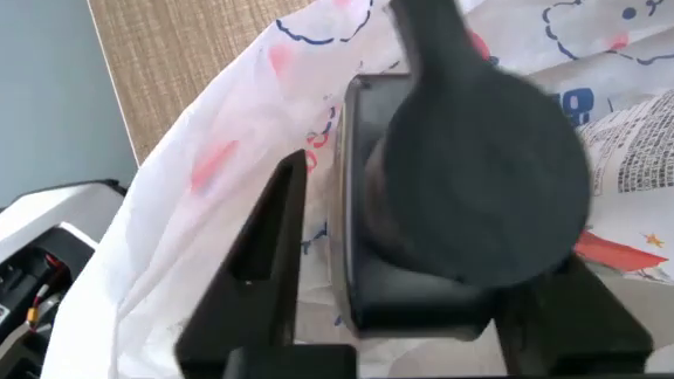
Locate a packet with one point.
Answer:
(667, 147)

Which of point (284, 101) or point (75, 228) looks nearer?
point (284, 101)

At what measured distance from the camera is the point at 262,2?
7.12 inches

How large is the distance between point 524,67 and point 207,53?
14.6cm

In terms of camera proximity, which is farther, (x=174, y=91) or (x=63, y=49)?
(x=63, y=49)

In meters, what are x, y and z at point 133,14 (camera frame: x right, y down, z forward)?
(-0.093, -0.081, 0.176)

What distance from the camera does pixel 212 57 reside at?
177 mm

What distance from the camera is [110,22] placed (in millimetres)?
175

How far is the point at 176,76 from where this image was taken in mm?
175

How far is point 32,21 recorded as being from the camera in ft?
2.764

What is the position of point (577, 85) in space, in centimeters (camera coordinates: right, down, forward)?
(11.2, -4.8, 17.3)

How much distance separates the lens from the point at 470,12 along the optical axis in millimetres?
161

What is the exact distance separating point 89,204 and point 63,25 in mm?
497

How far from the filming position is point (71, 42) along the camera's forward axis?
84.2cm

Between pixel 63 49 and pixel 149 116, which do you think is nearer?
pixel 149 116

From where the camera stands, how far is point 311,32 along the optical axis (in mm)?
137
